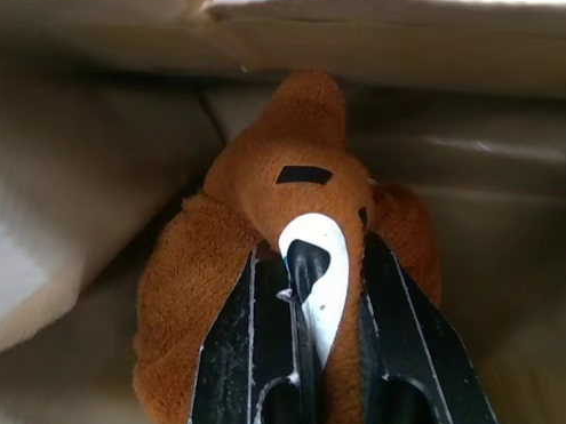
### Looking at this photo, what's the depth of pixel <273, 334> (cm)? Reply in plain English.
From the look of it, pixel <273, 334> is 6.4 cm from the camera.

### Compute the depth of pixel <357, 223> in camera coordinates. (Unit: cm) Reply in plain English.
Pixel <357, 223> appears at a camera distance of 7.6 cm.

### I want to know how far pixel <309, 308> is from the camera. (Unit: cm) Reply in plain English.
Measured from the camera, pixel <309, 308> is 7.0 cm away.

### Estimate the camera's range to pixel <265, 308>. (Unit: cm) Reply in plain English.
Measured from the camera, pixel <265, 308> is 6.8 cm away.

### What distance separates pixel <399, 346> from the camera (cm)? Reply in plain English.
Along the camera's viewing axis, pixel <399, 346> is 6.4 cm out.

